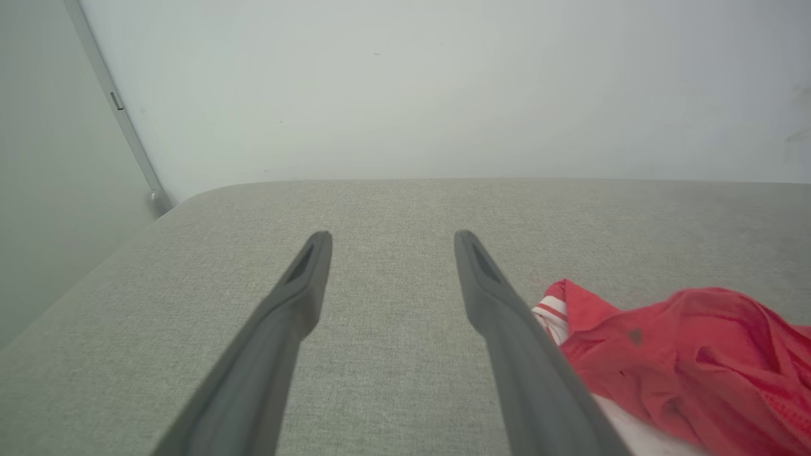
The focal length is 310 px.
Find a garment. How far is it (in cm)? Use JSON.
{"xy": [697, 358], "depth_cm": 13.6}
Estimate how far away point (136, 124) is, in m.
0.668
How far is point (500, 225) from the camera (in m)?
0.339
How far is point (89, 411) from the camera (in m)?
0.188
